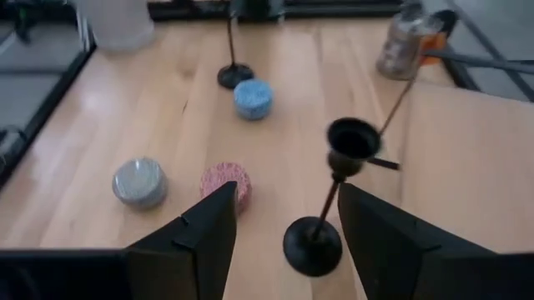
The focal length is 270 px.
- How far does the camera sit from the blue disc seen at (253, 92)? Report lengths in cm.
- 43.0 centimetres.
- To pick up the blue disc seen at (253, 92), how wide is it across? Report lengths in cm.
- 5.8 centimetres.
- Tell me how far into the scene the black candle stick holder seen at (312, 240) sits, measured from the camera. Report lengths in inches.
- 12.2 inches.
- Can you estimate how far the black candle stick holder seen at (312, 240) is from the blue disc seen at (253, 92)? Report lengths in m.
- 0.240 metres.
